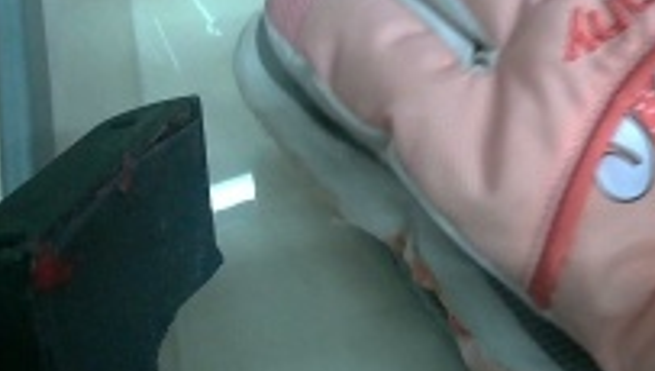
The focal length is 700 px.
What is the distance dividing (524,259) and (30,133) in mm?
78

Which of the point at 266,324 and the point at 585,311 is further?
the point at 266,324

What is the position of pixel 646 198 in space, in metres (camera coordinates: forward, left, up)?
(0.099, -0.047, -0.002)

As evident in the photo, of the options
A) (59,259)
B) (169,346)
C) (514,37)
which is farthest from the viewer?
(169,346)

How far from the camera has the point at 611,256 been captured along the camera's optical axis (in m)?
0.102

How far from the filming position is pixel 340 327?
18.9cm

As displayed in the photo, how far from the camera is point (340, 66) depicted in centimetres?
11.4

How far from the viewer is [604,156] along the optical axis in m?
0.099

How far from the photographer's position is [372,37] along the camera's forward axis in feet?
0.362

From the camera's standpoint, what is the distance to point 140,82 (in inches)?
8.18

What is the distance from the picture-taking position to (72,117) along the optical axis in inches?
5.30

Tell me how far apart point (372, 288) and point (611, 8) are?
0.116 m

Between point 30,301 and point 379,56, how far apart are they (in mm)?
60

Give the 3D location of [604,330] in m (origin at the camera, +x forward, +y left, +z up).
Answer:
(0.104, -0.042, -0.022)

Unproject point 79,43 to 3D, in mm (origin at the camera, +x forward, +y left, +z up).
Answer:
(152, 50, 30)

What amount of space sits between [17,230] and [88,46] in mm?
100

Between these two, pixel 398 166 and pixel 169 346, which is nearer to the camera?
pixel 398 166

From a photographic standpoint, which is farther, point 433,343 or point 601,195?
point 433,343

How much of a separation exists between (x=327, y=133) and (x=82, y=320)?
65mm

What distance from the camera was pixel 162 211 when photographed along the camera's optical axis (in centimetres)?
8.7

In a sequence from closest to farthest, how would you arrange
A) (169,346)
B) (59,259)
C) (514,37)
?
(59,259), (514,37), (169,346)

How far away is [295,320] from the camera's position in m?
0.189
